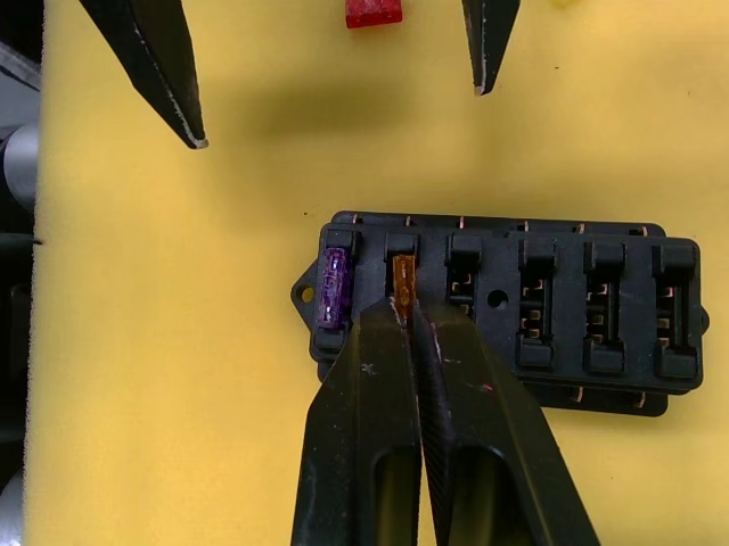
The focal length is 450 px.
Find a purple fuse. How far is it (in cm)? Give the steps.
Position in the image: (335, 302)
Edges: (331, 327), (342, 248)
Size in pixels = sqrt((342 - 331)**2 + (327 - 248)**2) = 80 px
Real size ~ 2.0 cm
Depth = focal length * real size / size in pixels = 450 * 2.0 / 80 = 11.2 cm
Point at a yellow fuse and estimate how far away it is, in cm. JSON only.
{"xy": [403, 264], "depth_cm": 10.8}
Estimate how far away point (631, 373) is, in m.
0.10
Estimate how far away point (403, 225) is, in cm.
11.3
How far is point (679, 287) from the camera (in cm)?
10.2
